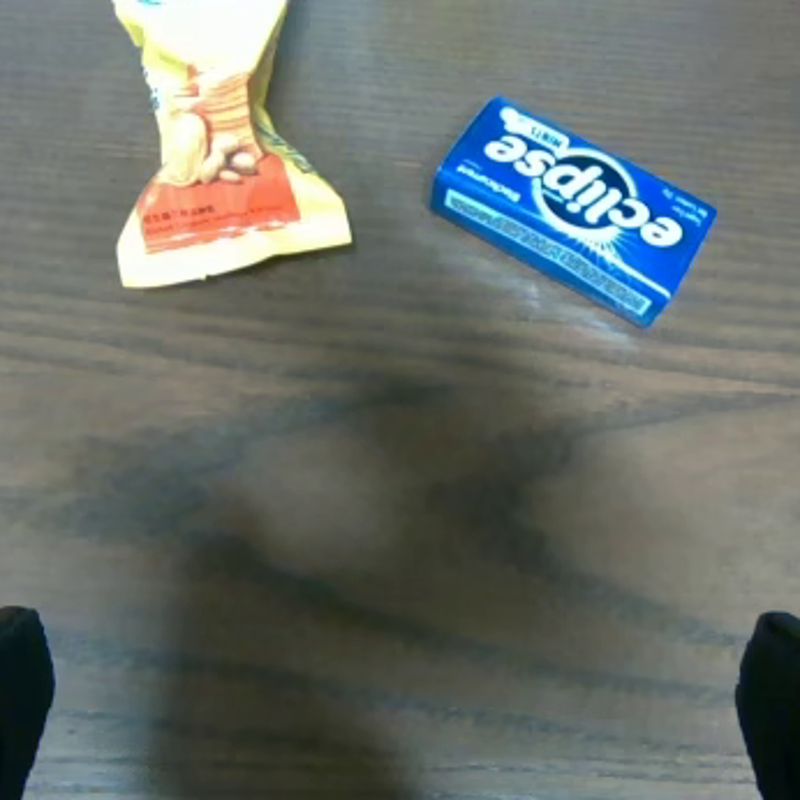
**Question:** Taking rightward in the camera view as positive, is the sideways position of the yellow-orange snack packet located at (236, 202) minus that of the gripper positive or negative?
**Answer:** Negative

**Question:** Suppose the picture were reflected as in a mirror. Where would the yellow-orange snack packet located at (236, 202) sit relative to the gripper, right or left?
**Answer:** Right

